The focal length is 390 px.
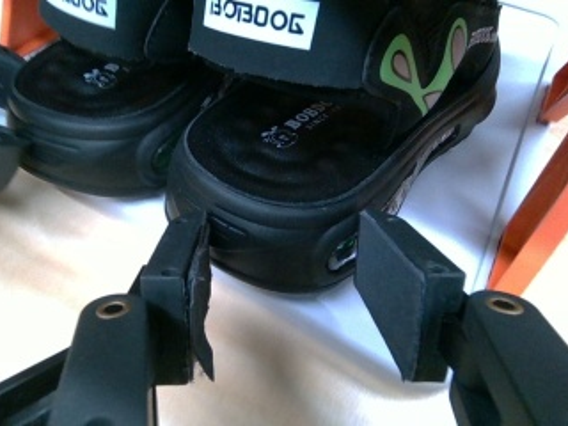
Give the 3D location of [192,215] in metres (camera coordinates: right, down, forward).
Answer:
(-0.022, 0.001, 0.090)

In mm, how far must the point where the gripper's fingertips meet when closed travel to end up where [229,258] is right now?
20

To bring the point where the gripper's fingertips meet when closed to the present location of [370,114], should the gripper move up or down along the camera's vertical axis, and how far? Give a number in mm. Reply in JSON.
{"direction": "up", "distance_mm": 39}

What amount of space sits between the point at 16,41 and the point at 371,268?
0.20 m

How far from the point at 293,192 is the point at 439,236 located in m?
0.08

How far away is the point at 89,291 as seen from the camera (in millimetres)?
126

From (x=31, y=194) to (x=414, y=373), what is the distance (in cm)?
15.1

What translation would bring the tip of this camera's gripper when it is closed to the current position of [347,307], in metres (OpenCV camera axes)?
(0.022, 0.023, 0.019)

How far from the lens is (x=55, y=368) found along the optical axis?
0.190 ft

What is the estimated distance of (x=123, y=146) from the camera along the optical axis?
4.95 inches

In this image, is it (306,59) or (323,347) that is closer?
(306,59)

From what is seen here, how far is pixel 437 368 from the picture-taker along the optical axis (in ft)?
0.25

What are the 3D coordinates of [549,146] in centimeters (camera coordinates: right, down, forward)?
(12.0, -3.0, 18.6)

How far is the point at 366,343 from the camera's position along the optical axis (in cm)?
12.6

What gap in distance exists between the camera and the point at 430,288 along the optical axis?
0.228 feet

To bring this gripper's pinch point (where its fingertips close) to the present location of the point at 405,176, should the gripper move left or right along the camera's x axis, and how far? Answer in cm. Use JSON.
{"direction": "right", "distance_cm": 3.6}

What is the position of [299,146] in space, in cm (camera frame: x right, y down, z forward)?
(0.4, -1.8, 10.7)

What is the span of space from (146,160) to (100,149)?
0.02 metres

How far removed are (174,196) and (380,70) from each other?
0.207ft

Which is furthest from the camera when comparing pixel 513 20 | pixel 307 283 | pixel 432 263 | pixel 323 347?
pixel 513 20

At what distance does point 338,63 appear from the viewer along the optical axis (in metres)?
0.09

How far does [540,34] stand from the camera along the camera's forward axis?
25.1 cm

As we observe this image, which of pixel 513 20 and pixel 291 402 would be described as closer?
pixel 291 402

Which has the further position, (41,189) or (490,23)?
(41,189)

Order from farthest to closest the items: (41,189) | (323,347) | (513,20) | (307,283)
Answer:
(513,20) → (41,189) → (323,347) → (307,283)

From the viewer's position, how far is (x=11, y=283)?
12.5 centimetres
